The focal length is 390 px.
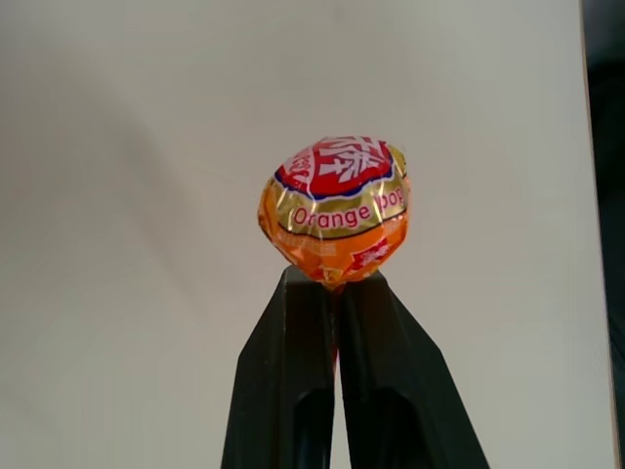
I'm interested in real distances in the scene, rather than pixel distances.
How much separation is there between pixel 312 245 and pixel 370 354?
0.022 m

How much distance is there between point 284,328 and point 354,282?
1.8cm

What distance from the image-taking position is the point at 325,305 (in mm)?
76

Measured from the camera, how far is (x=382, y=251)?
73 mm

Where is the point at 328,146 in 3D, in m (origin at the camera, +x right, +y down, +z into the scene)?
(0.005, -0.018, 0.078)

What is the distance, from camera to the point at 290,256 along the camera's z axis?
7.6cm

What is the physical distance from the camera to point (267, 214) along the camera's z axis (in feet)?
0.253

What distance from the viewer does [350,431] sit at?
7.2cm

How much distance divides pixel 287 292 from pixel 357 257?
0.052ft

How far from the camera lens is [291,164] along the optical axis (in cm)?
7.7

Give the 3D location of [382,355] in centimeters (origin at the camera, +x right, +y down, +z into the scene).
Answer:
(1.3, 2.1, 6.5)

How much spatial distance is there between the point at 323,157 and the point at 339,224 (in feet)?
0.047

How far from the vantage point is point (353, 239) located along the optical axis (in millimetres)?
71

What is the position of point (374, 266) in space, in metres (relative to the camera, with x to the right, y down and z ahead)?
(0.013, 0.006, 0.075)

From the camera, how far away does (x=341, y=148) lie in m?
0.077

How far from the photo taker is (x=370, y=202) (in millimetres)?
72
